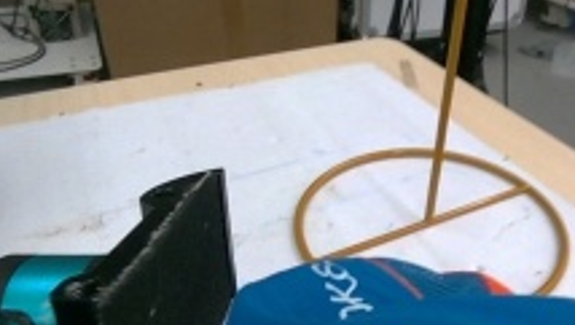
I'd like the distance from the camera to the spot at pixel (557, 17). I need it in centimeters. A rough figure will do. 256
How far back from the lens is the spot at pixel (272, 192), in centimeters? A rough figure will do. 37
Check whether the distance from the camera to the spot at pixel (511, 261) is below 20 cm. no
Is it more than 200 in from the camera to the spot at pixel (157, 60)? no
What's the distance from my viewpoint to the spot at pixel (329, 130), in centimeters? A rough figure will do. 44
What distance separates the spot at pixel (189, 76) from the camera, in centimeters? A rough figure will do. 57
